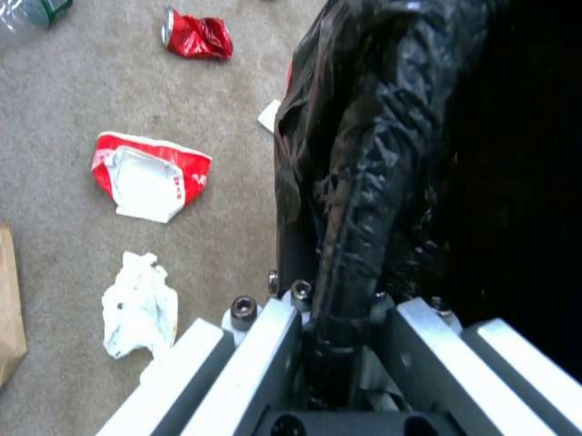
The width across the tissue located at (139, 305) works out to 9.1 cm.
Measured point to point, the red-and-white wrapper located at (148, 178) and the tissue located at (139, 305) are 13.1 cm apart.
